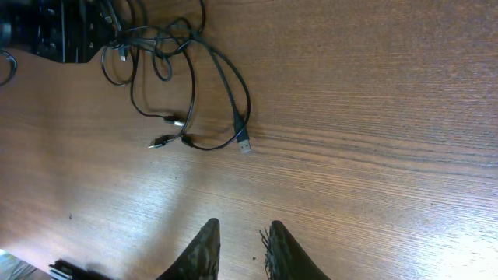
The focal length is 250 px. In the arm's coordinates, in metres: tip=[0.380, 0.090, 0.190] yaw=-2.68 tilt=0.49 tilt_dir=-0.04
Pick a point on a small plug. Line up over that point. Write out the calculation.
Small plug: pixel (159, 141)
Going straight down, the gripper lands at: (325, 139)
Error right in the image: about -0.237 m
Error up in the image: about -0.024 m
Image right, in the arm's axes = (cos(yaw), sin(yaw)) = (cos(-2.68), sin(-2.68)) = (-0.895, -0.445)
Image up, in the arm's axes = (-sin(yaw), cos(yaw)) = (0.445, -0.895)
Move = error right * image right + error up * image up = -0.237 * (-0.895, -0.445) + (-0.024) * (0.445, -0.895) = (0.201, 0.127) m
Target = tip + move = (0.380, 0.090) + (0.201, 0.127) = (0.581, 0.217) m
Distance to move = sqrt(0.201^2 + 0.127^2) = 0.238 m
Lined up before the move (within 0.02 m)? 0.238 >= 0.02, so no
